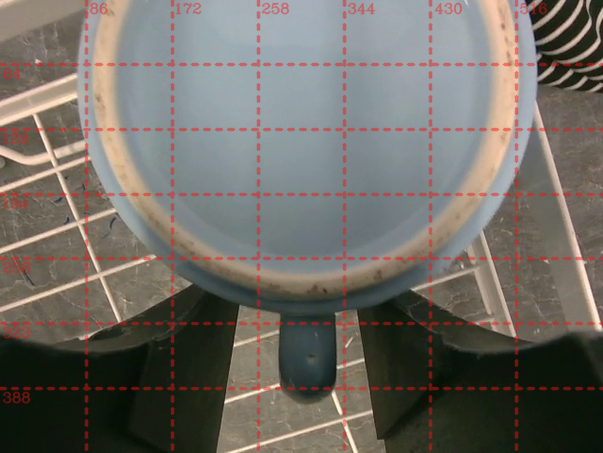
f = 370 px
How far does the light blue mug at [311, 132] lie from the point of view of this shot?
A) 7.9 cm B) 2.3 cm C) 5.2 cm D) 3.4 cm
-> A
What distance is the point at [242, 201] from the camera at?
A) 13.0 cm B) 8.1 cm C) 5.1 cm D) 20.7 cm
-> B
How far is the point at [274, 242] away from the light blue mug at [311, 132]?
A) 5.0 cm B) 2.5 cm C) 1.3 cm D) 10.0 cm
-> B
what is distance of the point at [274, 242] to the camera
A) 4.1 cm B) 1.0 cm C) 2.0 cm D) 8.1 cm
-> D
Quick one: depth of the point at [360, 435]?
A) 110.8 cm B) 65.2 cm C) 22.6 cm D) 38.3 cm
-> C
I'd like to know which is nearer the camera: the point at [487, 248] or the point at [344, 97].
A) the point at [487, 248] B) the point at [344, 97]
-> B
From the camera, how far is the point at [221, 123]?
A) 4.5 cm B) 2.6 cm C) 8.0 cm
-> C
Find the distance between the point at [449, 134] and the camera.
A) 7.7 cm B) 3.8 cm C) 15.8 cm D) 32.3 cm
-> A
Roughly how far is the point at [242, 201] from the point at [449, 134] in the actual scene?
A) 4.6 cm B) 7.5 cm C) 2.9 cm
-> A
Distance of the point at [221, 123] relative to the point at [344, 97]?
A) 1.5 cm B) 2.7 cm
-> B
